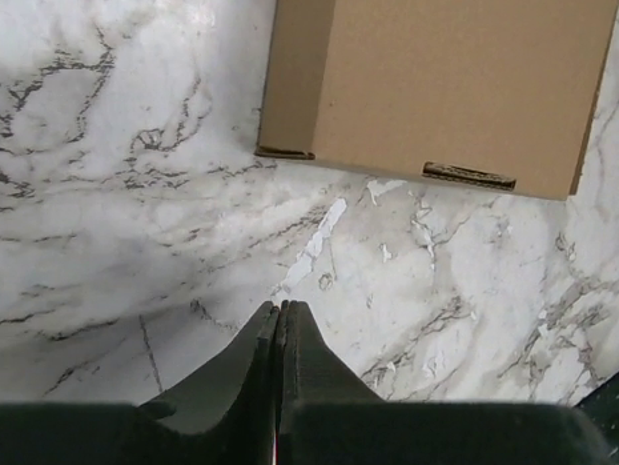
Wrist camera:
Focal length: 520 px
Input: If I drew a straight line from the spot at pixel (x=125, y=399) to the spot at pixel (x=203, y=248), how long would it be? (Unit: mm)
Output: Approx. 48 mm.
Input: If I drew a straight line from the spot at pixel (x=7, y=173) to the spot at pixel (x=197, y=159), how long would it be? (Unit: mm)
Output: Approx. 48 mm.
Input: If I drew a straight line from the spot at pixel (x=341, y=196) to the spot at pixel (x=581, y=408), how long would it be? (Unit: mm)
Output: Approx. 275 mm.
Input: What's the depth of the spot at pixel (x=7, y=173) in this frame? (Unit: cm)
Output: Approx. 11.9 cm.
